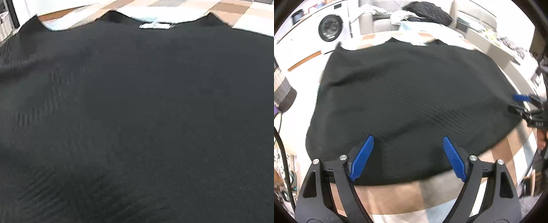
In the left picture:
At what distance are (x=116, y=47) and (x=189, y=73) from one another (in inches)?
4.87

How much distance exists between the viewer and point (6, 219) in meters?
0.15

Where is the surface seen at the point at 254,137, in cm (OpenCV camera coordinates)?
(8.4, 1.6, 16.2)

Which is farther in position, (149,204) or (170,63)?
(170,63)

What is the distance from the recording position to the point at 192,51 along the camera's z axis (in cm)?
27.2

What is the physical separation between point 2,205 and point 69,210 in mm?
66

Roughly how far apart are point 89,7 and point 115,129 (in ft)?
1.73

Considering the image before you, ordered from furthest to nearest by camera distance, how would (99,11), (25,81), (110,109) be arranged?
(99,11) > (25,81) > (110,109)

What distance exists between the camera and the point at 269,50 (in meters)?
0.25

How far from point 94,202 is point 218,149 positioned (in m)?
0.09

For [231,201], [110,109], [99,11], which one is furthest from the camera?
[99,11]

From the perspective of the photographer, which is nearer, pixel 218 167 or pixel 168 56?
pixel 218 167

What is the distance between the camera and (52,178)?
171mm

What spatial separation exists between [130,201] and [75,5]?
2562 millimetres

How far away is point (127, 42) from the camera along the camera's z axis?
327mm

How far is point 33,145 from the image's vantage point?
0.21 metres

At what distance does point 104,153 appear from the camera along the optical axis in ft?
0.58

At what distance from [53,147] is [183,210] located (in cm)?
12.1

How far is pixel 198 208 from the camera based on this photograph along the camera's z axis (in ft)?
0.42

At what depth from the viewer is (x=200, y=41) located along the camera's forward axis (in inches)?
11.34

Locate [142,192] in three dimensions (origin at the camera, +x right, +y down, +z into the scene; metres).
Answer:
(0.002, 0.049, 0.144)

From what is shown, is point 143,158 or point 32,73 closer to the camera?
point 143,158

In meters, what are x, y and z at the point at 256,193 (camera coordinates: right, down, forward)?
(0.072, 0.048, 0.129)
